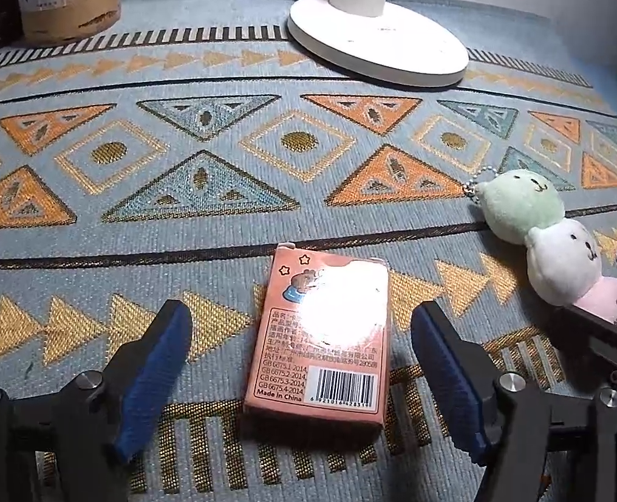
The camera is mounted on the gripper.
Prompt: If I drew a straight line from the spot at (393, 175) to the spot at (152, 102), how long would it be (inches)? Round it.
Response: 6 inches.

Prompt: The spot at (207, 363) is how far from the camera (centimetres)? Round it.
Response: 12 centimetres.

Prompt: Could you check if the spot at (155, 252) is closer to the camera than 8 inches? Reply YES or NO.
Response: YES.

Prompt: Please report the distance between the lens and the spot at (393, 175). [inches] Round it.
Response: 7 inches.

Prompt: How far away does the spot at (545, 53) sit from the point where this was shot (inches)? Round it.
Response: 14 inches.

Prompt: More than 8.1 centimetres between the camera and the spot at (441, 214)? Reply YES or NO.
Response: YES.

